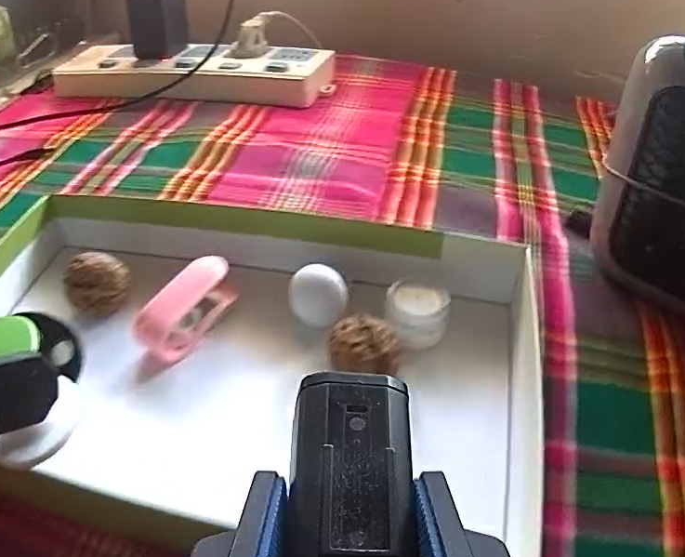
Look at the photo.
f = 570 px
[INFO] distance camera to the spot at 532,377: 19.2 centimetres
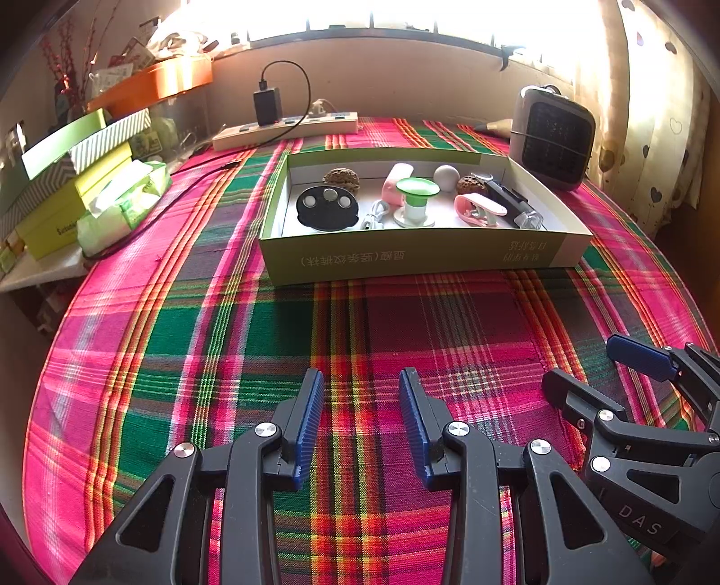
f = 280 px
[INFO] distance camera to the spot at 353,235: 14.3 centimetres
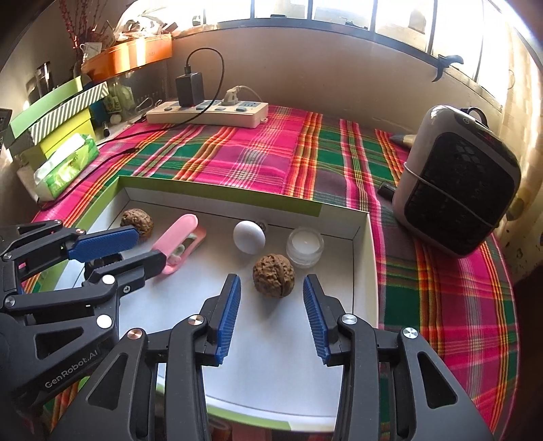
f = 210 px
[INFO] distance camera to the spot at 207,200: 17.4 centimetres
